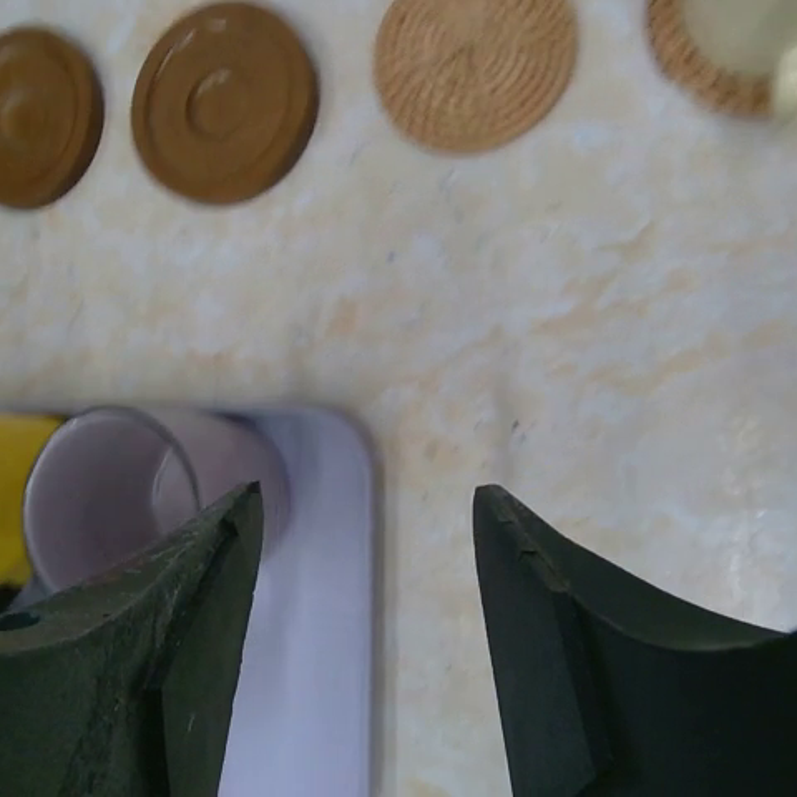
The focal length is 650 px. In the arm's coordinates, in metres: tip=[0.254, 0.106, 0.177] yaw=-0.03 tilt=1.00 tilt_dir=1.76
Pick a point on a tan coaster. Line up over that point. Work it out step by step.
Tan coaster: pixel (469, 70)
Spot straight below the gripper: (482, 478)
Gap right in the picture ≈ -0.002 m
Gap up in the picture ≈ 0.192 m
Picture right, in the arm's axes = (cos(yaw), sin(yaw)) = (cos(-0.03), sin(-0.03)) = (1.000, -0.030)
Picture up, in the arm's axes = (-sin(yaw), cos(yaw)) = (0.030, 1.000)
Move = gap right × picture right + gap up × picture up = -0.002 × (1.000, -0.030) + 0.192 × (0.030, 1.000) = (0.004, 0.192) m
New position = tip + move = (0.254, 0.106) + (0.004, 0.192) = (0.258, 0.298) m
Distance to move = √(0.004² + 0.192²) = 0.192 m
Lined up before the move (within 0.02 m)? 0.192 ≥ 0.02, so no
